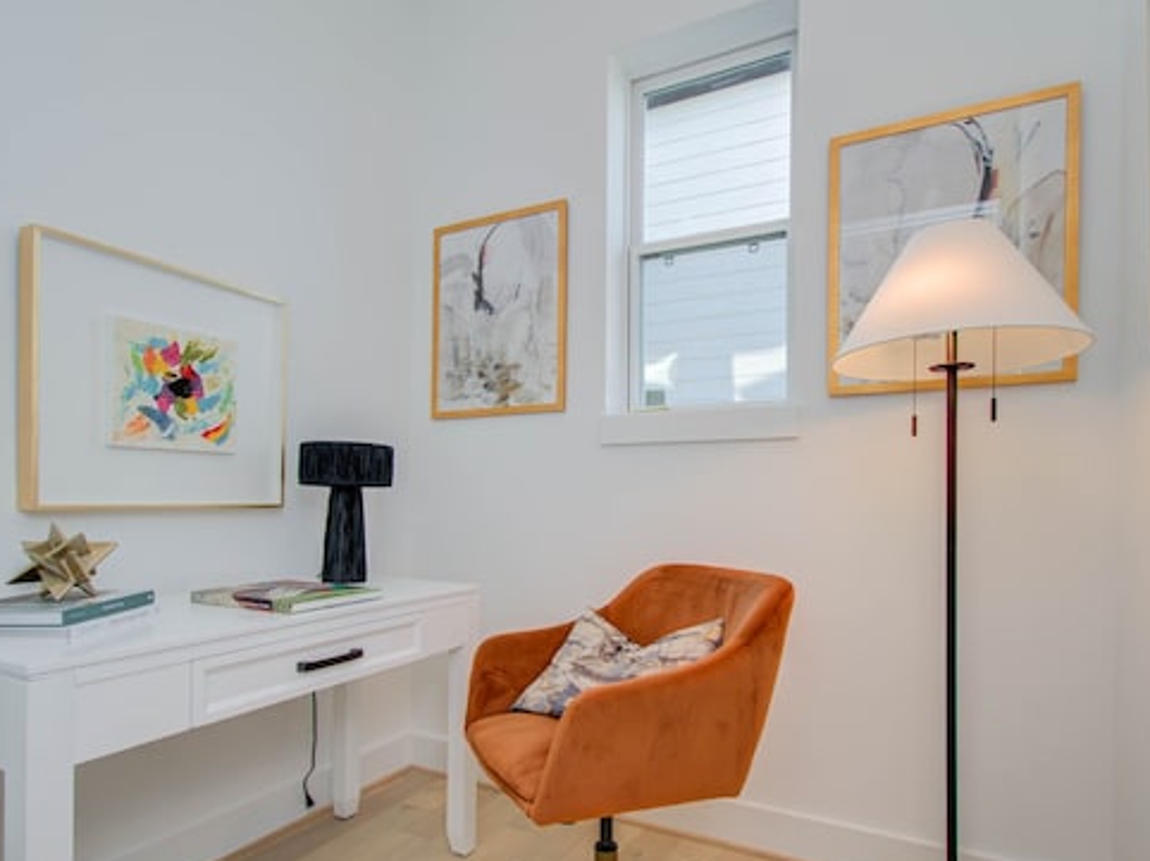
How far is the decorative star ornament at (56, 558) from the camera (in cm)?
122.0
